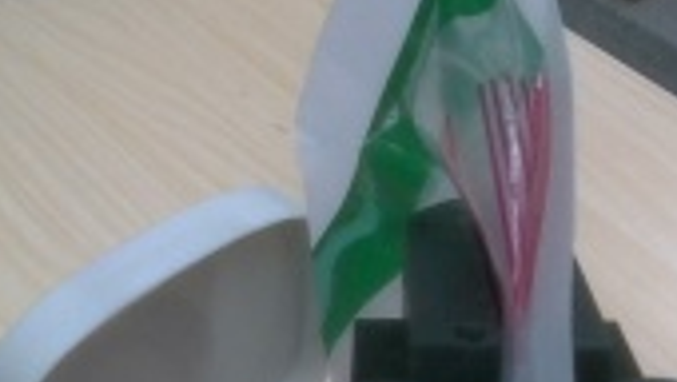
Work out how far the spot at pixel (49, 113) is from the spot located at (149, 372). Measure in millimeters. No need to be exact.
Answer: 304 mm
Please compare the spot at pixel (49, 113) and the spot at pixel (296, 304) and say which is nearer to the camera.
Answer: the spot at pixel (296, 304)
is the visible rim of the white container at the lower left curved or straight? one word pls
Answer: Curved
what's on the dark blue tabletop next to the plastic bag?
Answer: The tabletop isn't dark blue, it's a light wood-grain surface, with a white container beside the bag.
Tell me the distance from the camera to the spot located at (149, 372). Measure in millimeters. No need to be exact.
Answer: 157 mm
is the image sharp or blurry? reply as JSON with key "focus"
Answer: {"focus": "blurry"}
Between the spot at pixel (173, 21) and the spot at pixel (89, 336), which is nearer the lens?
Answer: the spot at pixel (89, 336)
